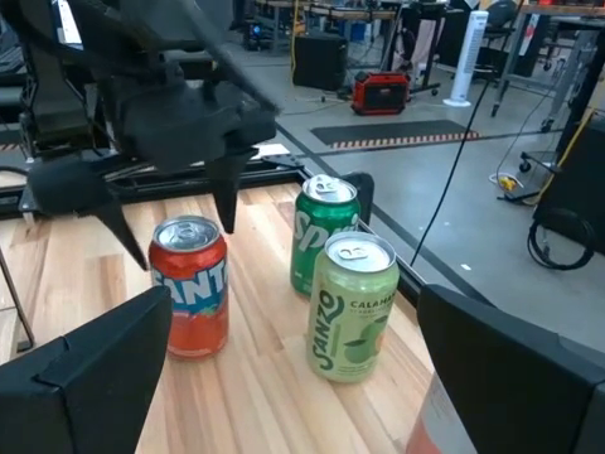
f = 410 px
If every pixel's x is replaced by image width minus x, does the green can near (x=356, y=265) then sit to the left or right of the red can near (x=187, y=246)?
Answer: Left
To guide a person at the camera from the green can near (x=356, y=265) to the red can near (x=187, y=246), do I say go left or right?
Answer: Left
